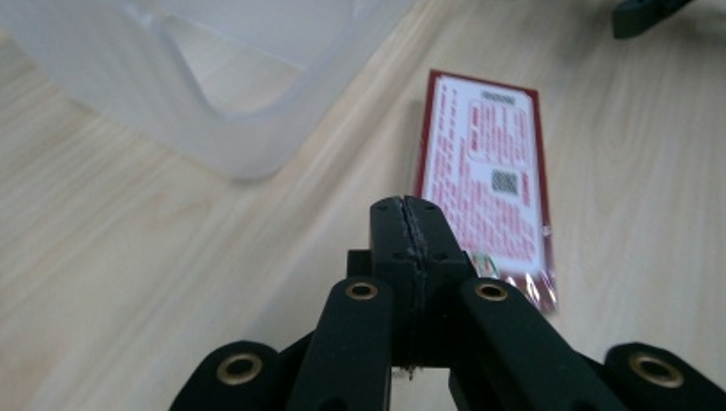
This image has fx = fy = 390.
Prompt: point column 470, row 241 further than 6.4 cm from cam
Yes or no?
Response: yes

